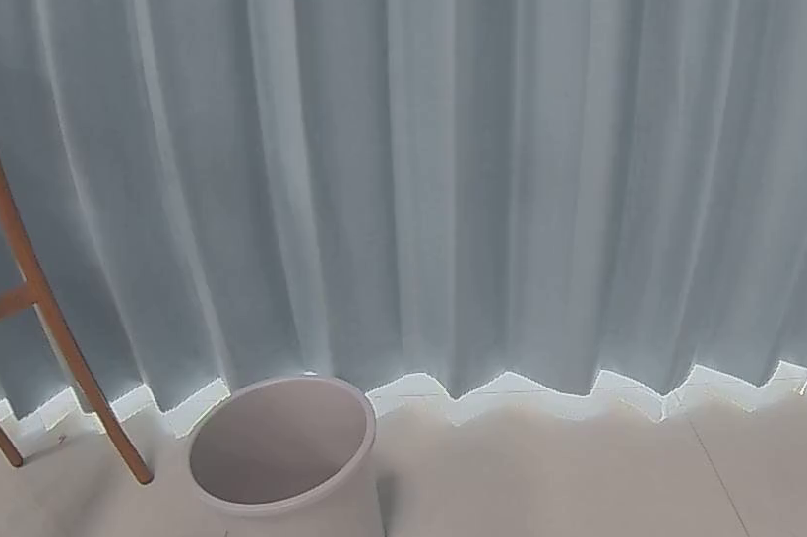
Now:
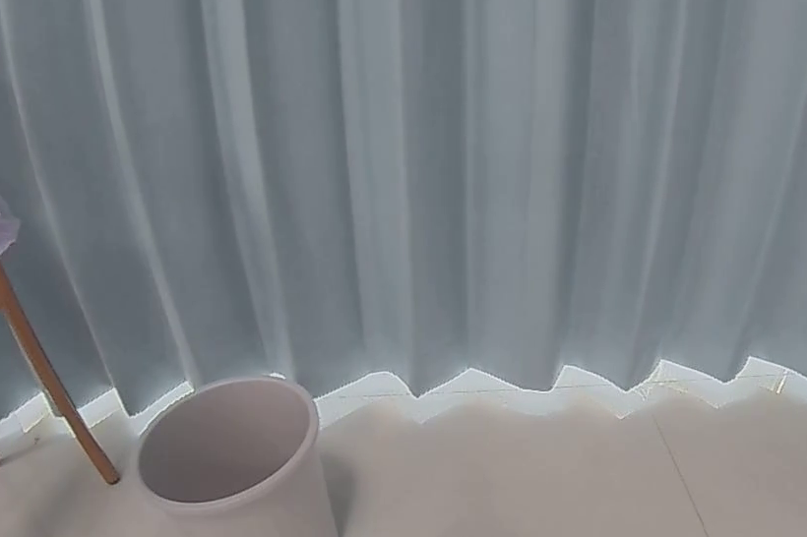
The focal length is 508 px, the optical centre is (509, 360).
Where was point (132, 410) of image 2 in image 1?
[164, 407]
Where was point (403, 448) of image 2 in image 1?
[443, 449]
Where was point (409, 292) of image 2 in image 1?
[454, 293]
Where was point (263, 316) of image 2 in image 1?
[300, 315]
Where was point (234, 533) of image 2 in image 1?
[292, 534]
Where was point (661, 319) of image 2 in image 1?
[698, 323]
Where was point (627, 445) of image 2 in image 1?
[664, 447]
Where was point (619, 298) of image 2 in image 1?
[658, 302]
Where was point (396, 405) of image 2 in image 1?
[432, 407]
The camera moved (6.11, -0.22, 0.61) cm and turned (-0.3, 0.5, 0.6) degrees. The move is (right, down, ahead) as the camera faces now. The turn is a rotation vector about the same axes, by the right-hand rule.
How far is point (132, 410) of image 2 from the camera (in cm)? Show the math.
Same point in image 1: (164, 407)
Lens distortion: too large to triangulate
Estimated depth ≈ 84.1 cm
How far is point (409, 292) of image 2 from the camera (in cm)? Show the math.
Same point in image 1: (454, 293)
Lens distortion: small
With the camera's turn undone = (454, 293) rotated by (0.3, -0.5, -0.6) degrees = (449, 291)
Disparity in x = 449 - 409 = 40 px
Pixels from centre = 449 - 509 = -60 px
Depth = (focal length × move right - pixels from centre × move ahead) / disparity = (508 × 6.11 - (-60) × 0.61) / 40 = (3103.88 - (-36.6)) / 40 = 3140.48 / 40 = 78.5 cm
